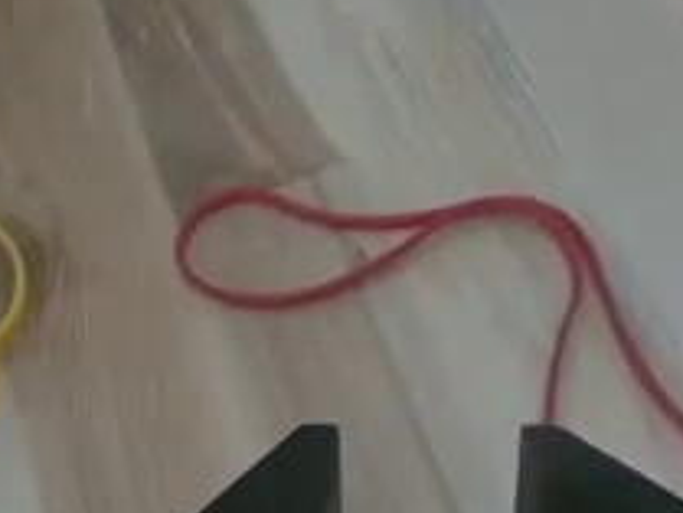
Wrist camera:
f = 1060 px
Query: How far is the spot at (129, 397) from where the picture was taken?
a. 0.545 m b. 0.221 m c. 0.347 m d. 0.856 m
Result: b. 0.221 m
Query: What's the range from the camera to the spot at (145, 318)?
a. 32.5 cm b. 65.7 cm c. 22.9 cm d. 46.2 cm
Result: c. 22.9 cm
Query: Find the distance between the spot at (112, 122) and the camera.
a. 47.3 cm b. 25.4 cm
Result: b. 25.4 cm
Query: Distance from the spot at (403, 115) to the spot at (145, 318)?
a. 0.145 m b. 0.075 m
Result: b. 0.075 m
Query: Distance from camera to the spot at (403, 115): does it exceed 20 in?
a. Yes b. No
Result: b. No
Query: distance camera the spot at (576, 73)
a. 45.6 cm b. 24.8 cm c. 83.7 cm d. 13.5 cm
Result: b. 24.8 cm
